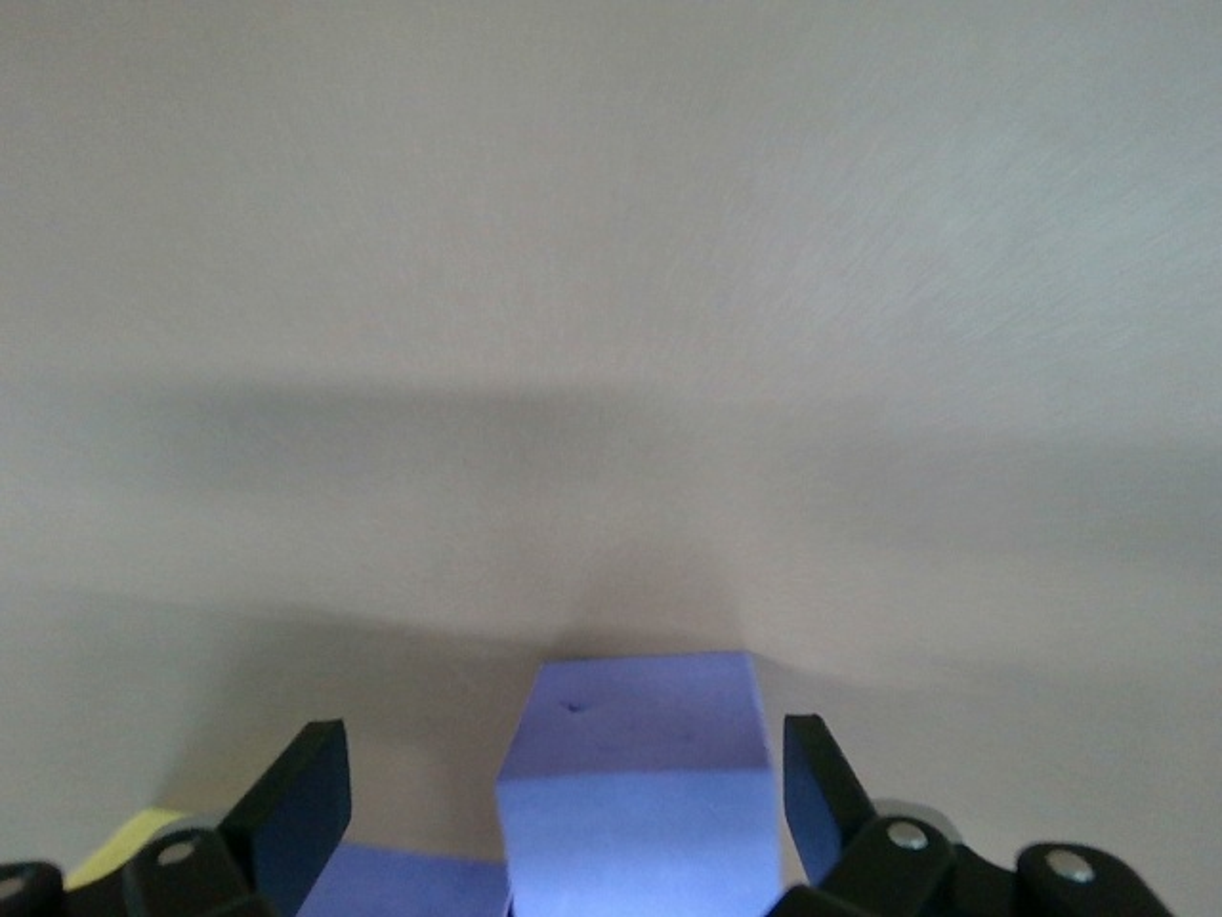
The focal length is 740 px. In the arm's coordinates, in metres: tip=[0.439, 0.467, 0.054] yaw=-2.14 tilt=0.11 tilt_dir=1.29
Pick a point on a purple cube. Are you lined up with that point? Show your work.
Purple cube: pixel (638, 774)
Spot straight below the gripper: (567, 730)
Error right in the picture ≈ 0.017 m
Error up in the picture ≈ -0.002 m
Picture right, in the arm's axes = (cos(yaw), sin(yaw)) = (cos(-2.14), sin(-2.14)) = (-0.539, -0.842)
Picture up, in the arm's axes = (-sin(yaw), cos(yaw)) = (0.842, -0.539)
Move = error right × picture right + error up × picture up = 0.017 × (-0.539, -0.842) + (-0.002) × (0.842, -0.539) = (-0.011, -0.013) m
New position = tip + move = (0.439, 0.467) + (-0.011, -0.013) = (0.428, 0.454) m
Distance to move = √((-0.011)² + (-0.013)²) = 0.017 m
Lined up (within 0.02 m)? 0.017 < 0.02, so yes
